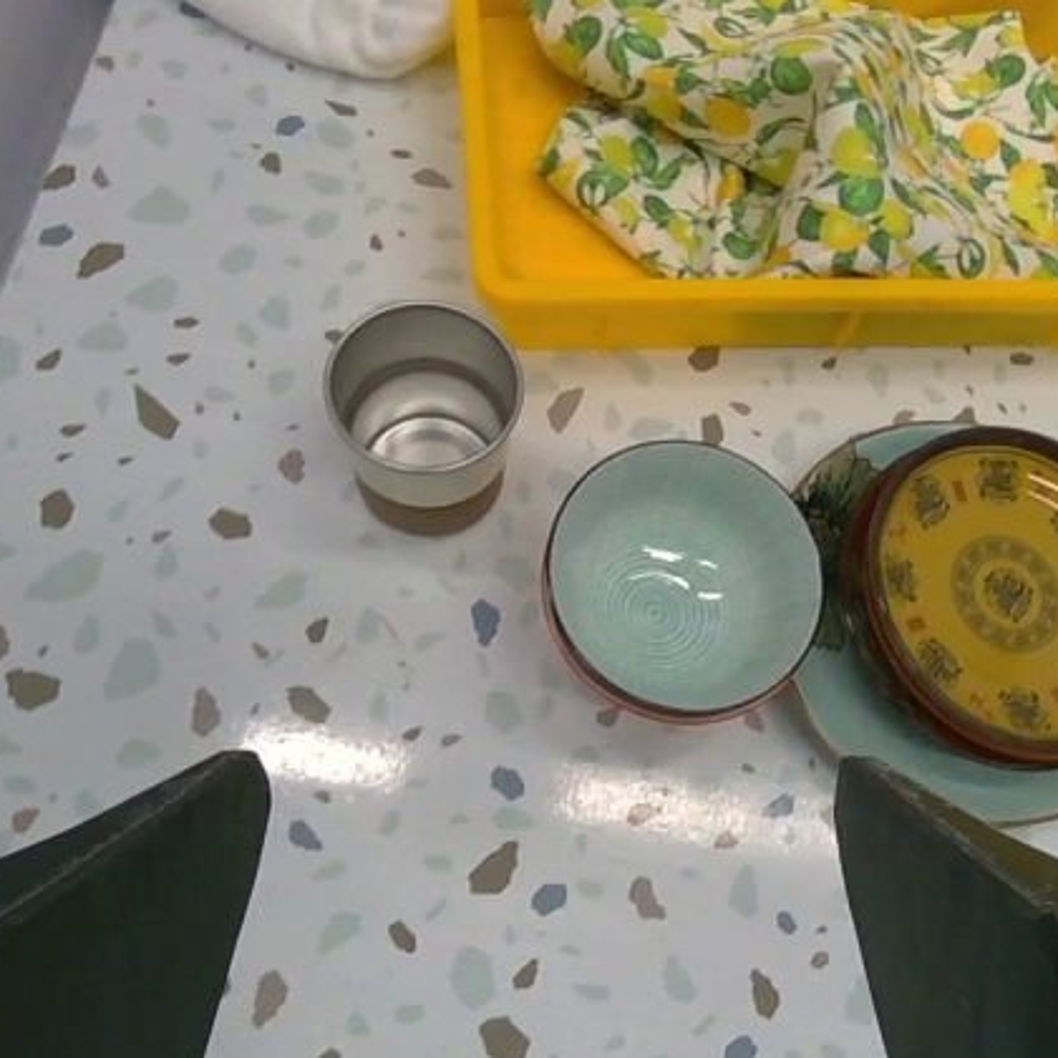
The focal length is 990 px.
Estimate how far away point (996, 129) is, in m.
0.545
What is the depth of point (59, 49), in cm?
52.9
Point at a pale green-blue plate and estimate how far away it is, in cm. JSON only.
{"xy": [852, 716], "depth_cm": 43.4}
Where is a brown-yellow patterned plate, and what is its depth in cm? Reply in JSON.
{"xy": [1021, 575], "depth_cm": 44.0}
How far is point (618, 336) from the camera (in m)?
0.482
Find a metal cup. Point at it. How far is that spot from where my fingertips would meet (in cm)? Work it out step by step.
Where the fingertips would meet: at (548, 772), depth ≈ 14.8 cm
Metal cup: at (421, 376), depth ≈ 44.0 cm
Forward = object depth − fingertip depth = 44.0 − 14.8 = 29.2 cm
Right of the fingertips ≈ -7.3 cm
Down from the fingertips ≈ -12.9 cm
Total distance = √(forward² + right² + down²) = √(29.2² + (-7.3)² + (-12.9)²) = 32.7 cm
